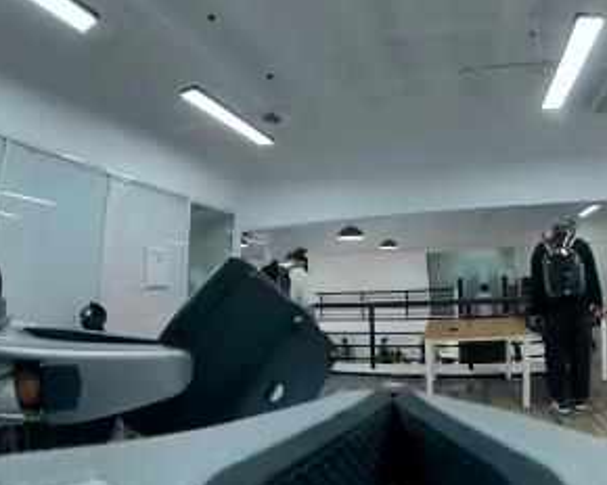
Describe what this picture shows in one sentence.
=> A robot's-eye view of a bright indoor space shows a large dark panel-like object up close, with people wearing backpacks, a wooden table and a black railing further back.
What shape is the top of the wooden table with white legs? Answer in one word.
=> Rectangular
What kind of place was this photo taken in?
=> It was taken indoors, in an office-like space with white walls and glass partitions.
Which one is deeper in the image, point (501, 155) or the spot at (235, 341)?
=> Point (501, 155)
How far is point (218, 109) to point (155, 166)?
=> About 1.32 m
